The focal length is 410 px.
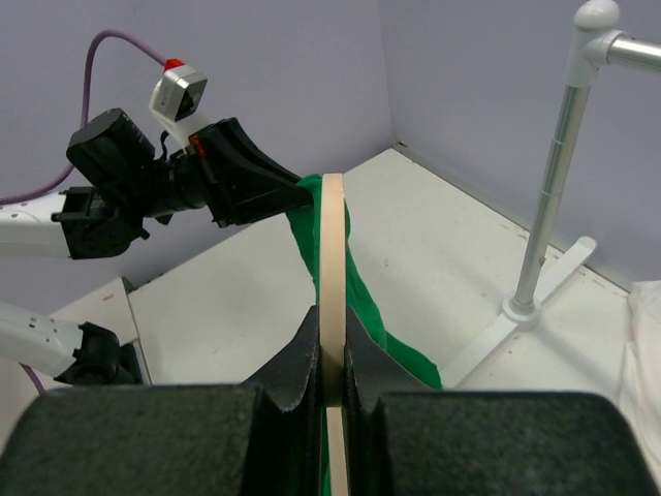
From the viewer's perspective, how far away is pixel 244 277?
0.816m

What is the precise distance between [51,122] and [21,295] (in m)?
0.357

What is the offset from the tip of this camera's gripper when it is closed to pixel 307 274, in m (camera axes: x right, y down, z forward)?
(-0.059, 0.020, 0.635)

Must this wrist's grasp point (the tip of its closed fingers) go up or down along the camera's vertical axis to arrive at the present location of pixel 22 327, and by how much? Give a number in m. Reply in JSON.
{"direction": "down", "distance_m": 0.076}

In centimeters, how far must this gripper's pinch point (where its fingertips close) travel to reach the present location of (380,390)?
7.3

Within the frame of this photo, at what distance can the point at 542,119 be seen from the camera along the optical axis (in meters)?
0.642

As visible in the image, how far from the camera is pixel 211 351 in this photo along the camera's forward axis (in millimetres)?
707

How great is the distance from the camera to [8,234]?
419 mm

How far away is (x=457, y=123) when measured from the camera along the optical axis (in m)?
0.822

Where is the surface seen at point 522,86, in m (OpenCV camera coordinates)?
(0.294, -0.269, 0.645)

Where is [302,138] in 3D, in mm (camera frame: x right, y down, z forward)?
(-83, -263, 926)

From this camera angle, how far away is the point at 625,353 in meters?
0.551

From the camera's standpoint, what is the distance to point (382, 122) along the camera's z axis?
102.2cm

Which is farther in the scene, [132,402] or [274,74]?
[274,74]

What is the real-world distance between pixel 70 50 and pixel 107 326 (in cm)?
48.6

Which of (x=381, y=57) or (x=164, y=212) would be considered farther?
(x=381, y=57)

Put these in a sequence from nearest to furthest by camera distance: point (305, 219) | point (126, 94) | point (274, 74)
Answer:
point (305, 219) → point (126, 94) → point (274, 74)

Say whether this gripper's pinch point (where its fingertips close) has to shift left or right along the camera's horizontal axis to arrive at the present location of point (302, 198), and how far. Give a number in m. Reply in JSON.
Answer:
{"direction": "left", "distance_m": 0.036}

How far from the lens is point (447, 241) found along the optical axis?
768mm

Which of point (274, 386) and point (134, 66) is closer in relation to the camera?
point (274, 386)

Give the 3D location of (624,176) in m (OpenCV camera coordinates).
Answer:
(0.409, -0.112, 0.575)

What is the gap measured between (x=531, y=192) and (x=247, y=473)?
2.641 ft

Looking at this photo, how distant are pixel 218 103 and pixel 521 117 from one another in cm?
55.4

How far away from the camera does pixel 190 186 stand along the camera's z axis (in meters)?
0.415

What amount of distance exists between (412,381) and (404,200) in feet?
2.670

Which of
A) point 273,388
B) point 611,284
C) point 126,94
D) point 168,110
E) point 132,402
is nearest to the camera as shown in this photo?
point 132,402

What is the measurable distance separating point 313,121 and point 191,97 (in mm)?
570
